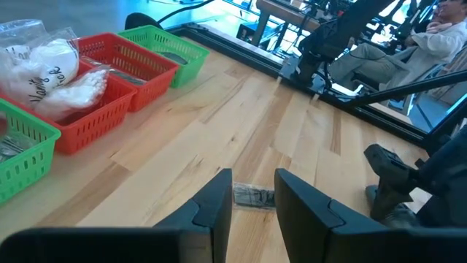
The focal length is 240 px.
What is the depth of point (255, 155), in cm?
37.8
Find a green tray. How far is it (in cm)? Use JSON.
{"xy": [149, 36], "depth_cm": 52.1}
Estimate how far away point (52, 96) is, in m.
0.275
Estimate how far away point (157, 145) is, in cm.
33.2
